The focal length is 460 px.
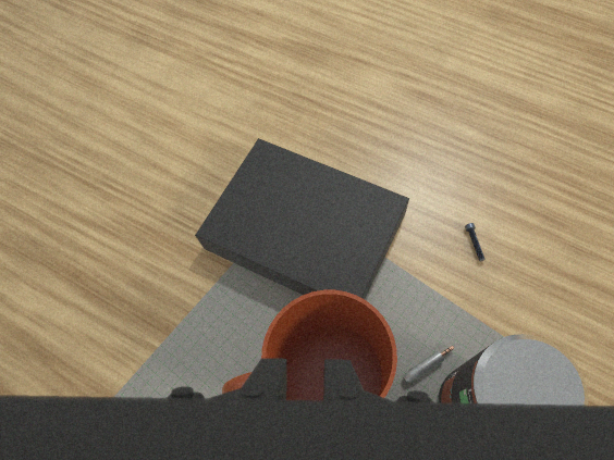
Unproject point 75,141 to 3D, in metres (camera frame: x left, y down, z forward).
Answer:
(0.251, -0.095, 0.520)

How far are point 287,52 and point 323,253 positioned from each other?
276 mm

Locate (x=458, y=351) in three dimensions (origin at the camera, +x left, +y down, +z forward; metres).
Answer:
(-0.131, 0.106, 0.392)

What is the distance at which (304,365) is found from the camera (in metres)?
0.39

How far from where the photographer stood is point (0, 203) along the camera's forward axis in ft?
1.61

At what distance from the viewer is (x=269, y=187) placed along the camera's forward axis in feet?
1.44

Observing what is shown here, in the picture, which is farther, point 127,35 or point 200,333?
point 127,35

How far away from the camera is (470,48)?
0.54m

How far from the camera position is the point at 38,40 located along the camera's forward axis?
0.59 meters

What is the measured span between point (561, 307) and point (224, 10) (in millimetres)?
510

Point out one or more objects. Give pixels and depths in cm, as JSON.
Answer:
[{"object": "can", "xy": [517, 375], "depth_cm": 26.6}, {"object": "mug", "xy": [329, 337], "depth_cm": 40.1}, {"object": "box", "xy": [303, 222], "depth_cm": 42.0}, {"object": "bolt", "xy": [475, 240], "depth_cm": 42.9}, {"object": "plug", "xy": [426, 365], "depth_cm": 37.9}]

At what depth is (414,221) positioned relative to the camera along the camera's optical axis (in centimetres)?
45.0

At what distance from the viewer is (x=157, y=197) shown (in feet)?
1.58

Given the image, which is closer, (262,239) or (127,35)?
(262,239)

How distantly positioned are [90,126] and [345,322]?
360 mm

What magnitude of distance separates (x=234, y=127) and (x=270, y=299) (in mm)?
201

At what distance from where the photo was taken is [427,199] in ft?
1.51
